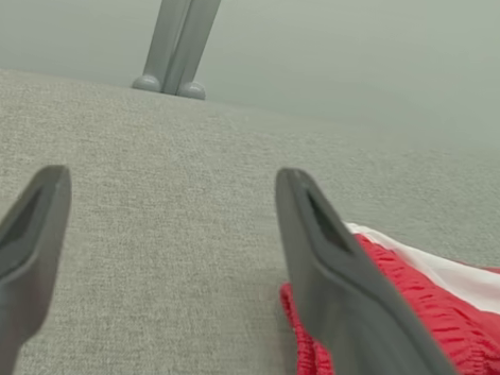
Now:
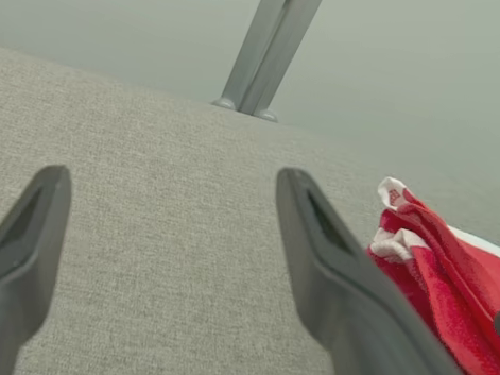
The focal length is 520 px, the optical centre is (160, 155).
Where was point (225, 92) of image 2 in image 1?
[147, 68]
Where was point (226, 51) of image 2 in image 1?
[142, 25]
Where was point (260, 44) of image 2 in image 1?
[176, 13]
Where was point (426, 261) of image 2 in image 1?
hidden
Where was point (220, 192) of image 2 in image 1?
[120, 190]
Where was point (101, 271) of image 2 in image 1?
out of view
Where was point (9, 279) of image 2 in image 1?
on the gripper
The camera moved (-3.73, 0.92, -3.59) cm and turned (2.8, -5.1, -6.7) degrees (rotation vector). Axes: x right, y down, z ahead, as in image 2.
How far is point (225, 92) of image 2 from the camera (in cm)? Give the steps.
Match in image 1: (147, 68)
Lens distortion: small
Without the rotation = (147, 68) rotated by (-2.8, 5.1, 6.7) degrees = (202, 95)
Parallax in x = 202 − 225 = -23 px
Pixels from centre = 202 − 160 = 42 px
Depth = (focal length × move right − pixels from centre × move ahead) ÷ parallax = (520 × (-3.73) − 42 × (-3.59)) ÷ (-23) = (-1939.6 − (-150.78)) ÷ (-23) = -1788.82 ÷ (-23) = 77.8 cm
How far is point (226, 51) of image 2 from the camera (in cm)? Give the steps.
Match in image 1: (142, 25)
Lens distortion: small
Without the rotation = (142, 25) rotated by (-2.8, 5.1, 6.7) degrees = (202, 53)
Parallax in x = 202 − 226 = -24 px
Pixels from centre = 202 − 160 = 42 px
Depth = (focal length × move right − pixels from centre × move ahead) ÷ parallax = (520 × (-3.73) − 42 × (-3.59)) ÷ (-24) = (-1939.6 − (-150.78)) ÷ (-24) = -1788.82 ÷ (-24) = 74.5 cm
